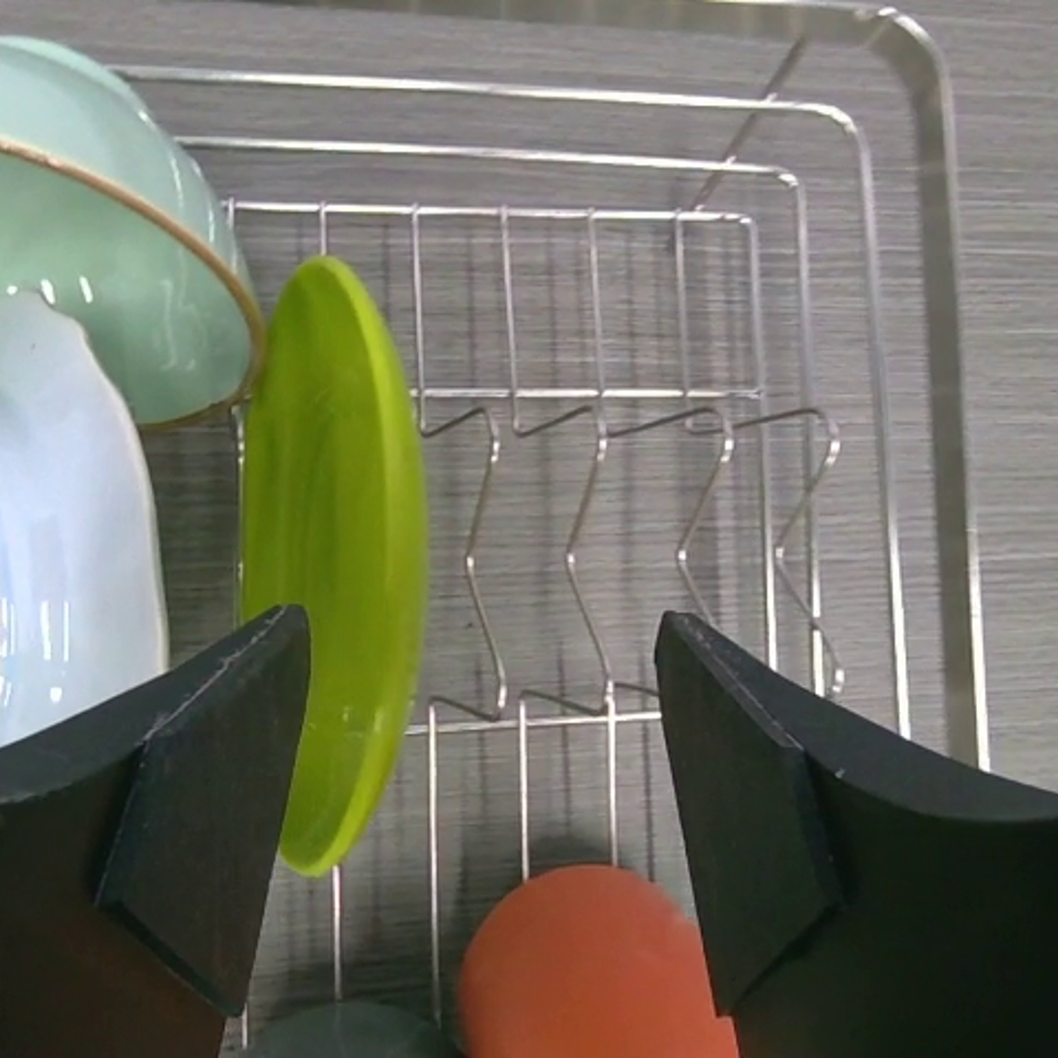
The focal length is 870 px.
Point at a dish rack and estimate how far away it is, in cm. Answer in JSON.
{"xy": [671, 307], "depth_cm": 32.1}
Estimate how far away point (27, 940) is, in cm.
6.2
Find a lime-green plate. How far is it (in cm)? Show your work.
Location: (331, 479)
Endpoints: (335, 258), (335, 865)
Apparent size = 865 - 258 = 607 px
Actual size ≈ 12.8 cm
Depth = focal length * actual size / apparent size = 870 * 12.8 / 607 = 18.3 cm
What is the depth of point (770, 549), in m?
0.321
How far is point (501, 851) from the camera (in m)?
0.302
